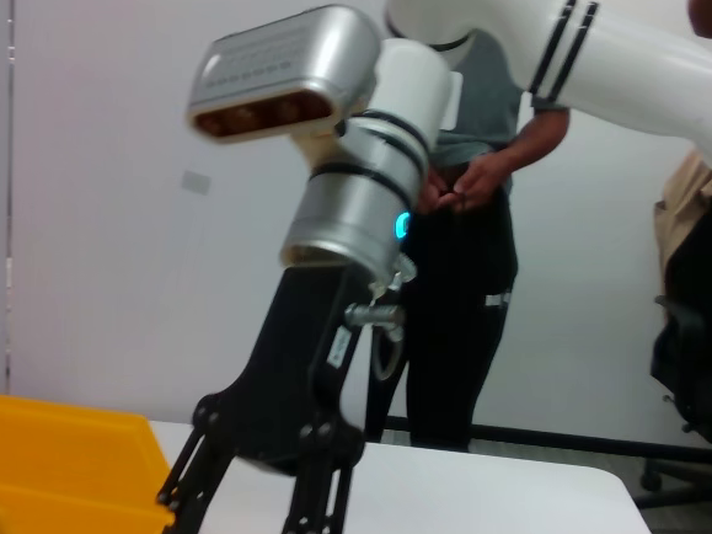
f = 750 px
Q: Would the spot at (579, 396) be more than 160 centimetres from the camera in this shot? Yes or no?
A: yes
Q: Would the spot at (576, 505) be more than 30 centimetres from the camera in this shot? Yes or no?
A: yes
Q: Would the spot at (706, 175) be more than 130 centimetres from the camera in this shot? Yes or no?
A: yes
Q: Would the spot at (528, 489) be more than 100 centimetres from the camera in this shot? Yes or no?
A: no
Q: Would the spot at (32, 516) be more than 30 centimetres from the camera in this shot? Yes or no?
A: yes
